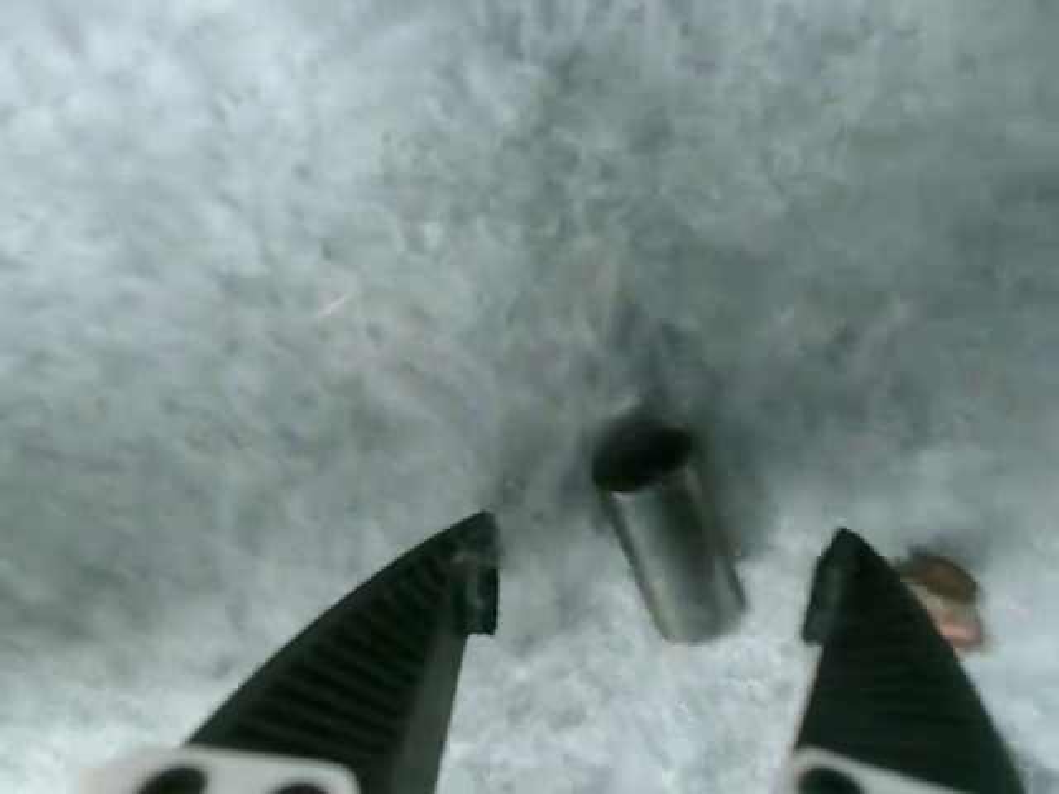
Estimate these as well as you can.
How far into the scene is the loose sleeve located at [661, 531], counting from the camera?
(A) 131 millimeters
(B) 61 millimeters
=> A
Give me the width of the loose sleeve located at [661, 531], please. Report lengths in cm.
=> 2.0 centimeters
